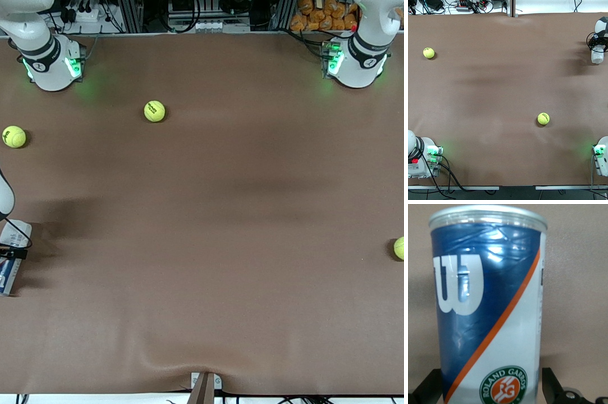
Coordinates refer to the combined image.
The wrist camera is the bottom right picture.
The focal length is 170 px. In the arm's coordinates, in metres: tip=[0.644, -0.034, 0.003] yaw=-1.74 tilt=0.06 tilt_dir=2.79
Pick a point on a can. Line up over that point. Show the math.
Can: pixel (489, 304)
Spot straight below the gripper: (493, 366)
Offset right in the image ≈ 0.005 m (as if seen from straight overhead; perspective puts the point's pixel left of the landing spot)
Offset up in the image ≈ 0.075 m
Image right, in the arm's axes = (cos(yaw), sin(yaw)) = (cos(-1.74), sin(-1.74)) = (-0.168, -0.986)
Image up, in the arm's axes = (-sin(yaw), cos(yaw)) = (0.986, -0.168)
Move = offset right × image right + offset up × image up = 0.005 × (-0.168, -0.986) + 0.075 × (0.986, -0.168) = (0.073, -0.018) m
Target = tip + move = (0.644, -0.034) + (0.073, -0.018) = (0.717, -0.052) m
Distance to move = √(0.073² + (-0.018)²) = 0.075 m
Lined up before the move (within 0.02 m)? 0.075 ≥ 0.02, so no
